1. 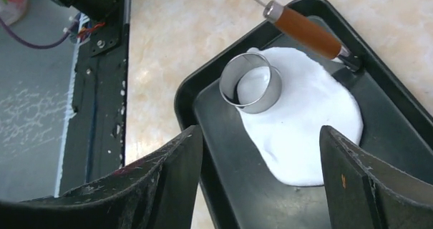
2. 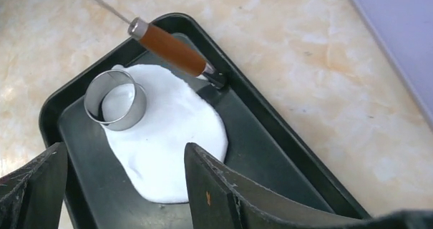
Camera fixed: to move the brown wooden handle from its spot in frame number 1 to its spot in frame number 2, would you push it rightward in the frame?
No.
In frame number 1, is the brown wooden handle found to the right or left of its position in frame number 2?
Right.
